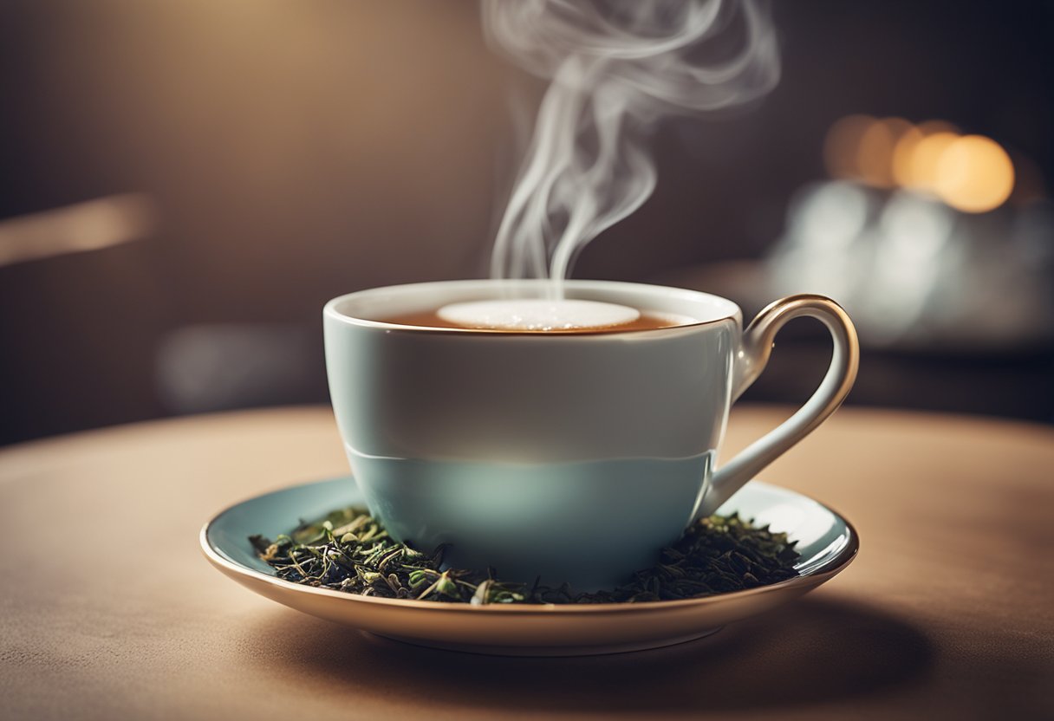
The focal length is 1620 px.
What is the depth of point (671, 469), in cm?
36.3
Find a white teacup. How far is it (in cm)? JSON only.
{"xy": [556, 424], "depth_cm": 34.8}
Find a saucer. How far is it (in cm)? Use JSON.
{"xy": [527, 620], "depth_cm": 31.8}
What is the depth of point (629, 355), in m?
0.349
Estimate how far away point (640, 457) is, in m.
0.356
